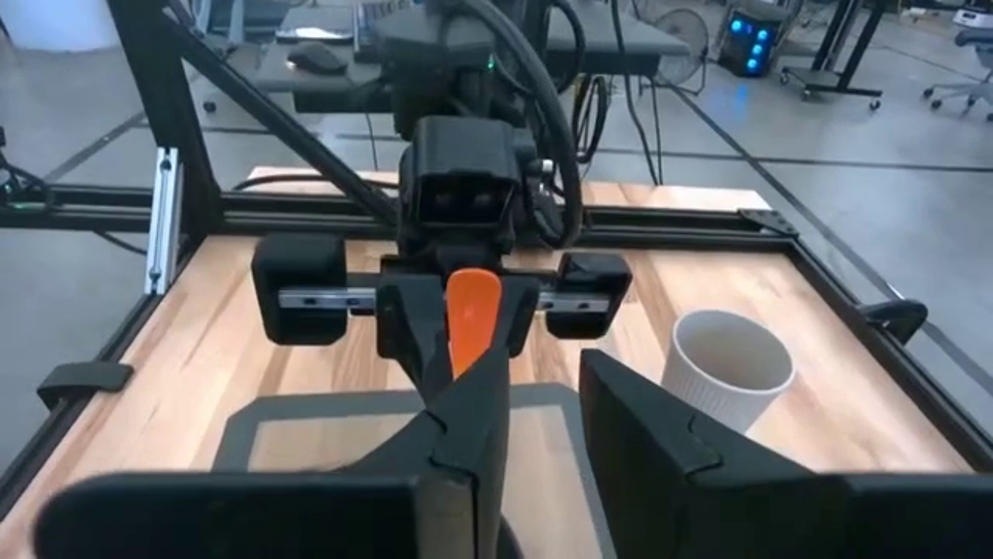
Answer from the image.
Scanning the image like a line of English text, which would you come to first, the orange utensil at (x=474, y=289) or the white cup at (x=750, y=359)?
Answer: The orange utensil.
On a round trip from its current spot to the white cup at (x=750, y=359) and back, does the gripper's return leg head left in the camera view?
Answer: Yes.
